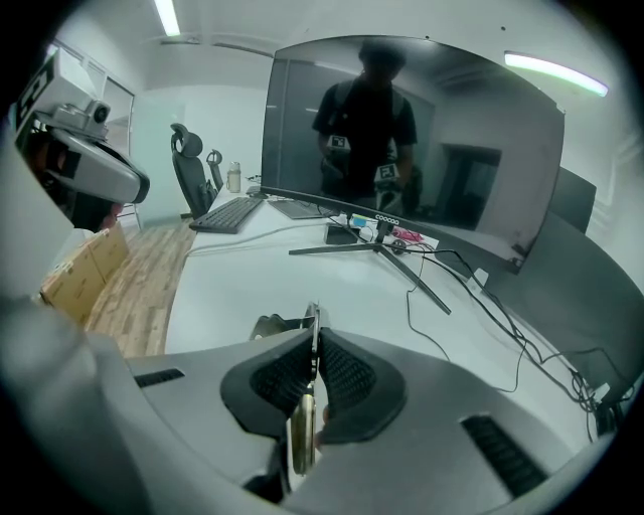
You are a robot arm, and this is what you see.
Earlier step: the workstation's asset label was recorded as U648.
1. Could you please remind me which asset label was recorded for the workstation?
U648
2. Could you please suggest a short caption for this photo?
Gripper at an office desk
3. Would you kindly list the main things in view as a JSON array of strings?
["monitor", "keyboard", "desk", "office chair", "bottle", "cables", "cardboard box", "ceiling lights", "gripper"]
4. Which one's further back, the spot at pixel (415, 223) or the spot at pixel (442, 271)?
the spot at pixel (442, 271)
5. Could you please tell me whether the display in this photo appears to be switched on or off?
It appears to be off, as its dark surface only shows reflections.
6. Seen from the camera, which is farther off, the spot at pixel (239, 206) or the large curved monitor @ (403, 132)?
the spot at pixel (239, 206)
